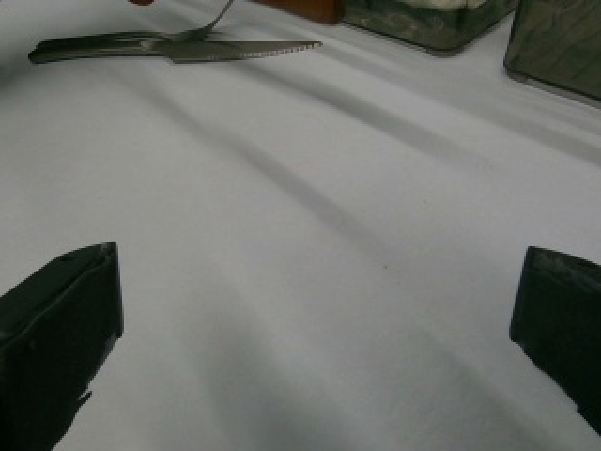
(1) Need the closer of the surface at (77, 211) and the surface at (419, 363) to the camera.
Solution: surface at (419, 363)
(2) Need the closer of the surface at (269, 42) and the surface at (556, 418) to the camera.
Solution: surface at (556, 418)
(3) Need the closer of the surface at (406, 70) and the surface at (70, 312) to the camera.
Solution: surface at (70, 312)
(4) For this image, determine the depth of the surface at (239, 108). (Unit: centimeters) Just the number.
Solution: 21.4
